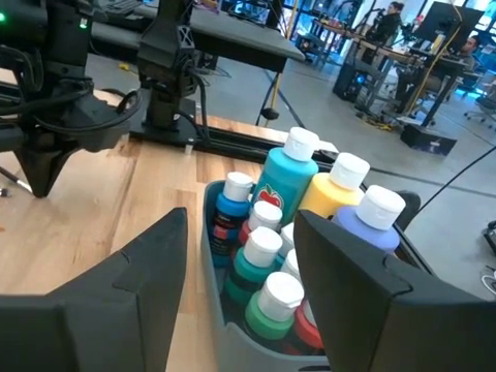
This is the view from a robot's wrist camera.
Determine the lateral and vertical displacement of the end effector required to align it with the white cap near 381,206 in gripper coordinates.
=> right: 4.2 in and down: 1.5 in
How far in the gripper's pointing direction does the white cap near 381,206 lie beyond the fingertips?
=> roughly 4.7 in
